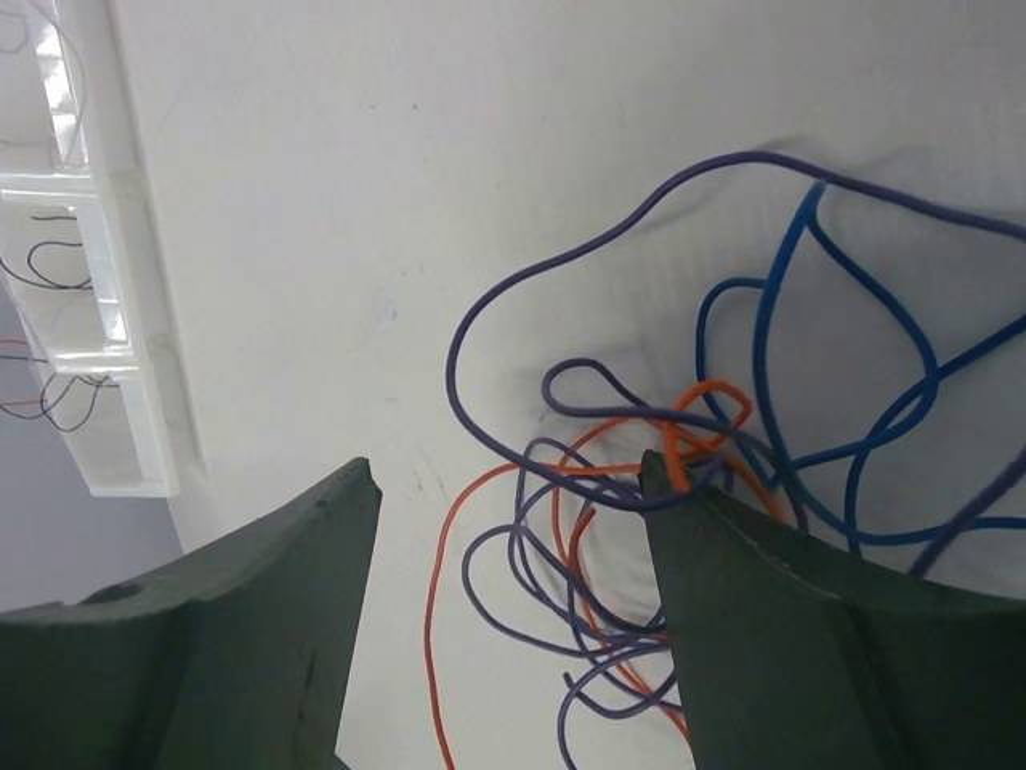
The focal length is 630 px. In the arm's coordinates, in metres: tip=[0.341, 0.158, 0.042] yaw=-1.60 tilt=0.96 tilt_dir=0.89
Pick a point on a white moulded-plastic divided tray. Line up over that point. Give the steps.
White moulded-plastic divided tray: at (72, 180)
Spot straight below the gripper: (591, 433)
Gap right in the picture ≈ -0.386 m
Gap up in the picture ≈ 0.058 m
Picture right, in the arm's axes = (cos(yaw), sin(yaw)) = (cos(-1.60), sin(-1.60)) = (-0.029, -1.000)
Picture up, in the arm's axes = (-sin(yaw), cos(yaw)) = (1.000, -0.029)
Move = gap right × picture right + gap up × picture up = -0.386 × (-0.029, -1.000) + 0.058 × (1.000, -0.029) = (0.069, 0.384) m
New position = tip + move = (0.341, 0.158) + (0.069, 0.384) = (0.410, 0.542) m
Distance to move = √(0.069² + 0.384²) = 0.390 m
Already lined up (within 0.02 m)? 0.390 ≥ 0.02, so no
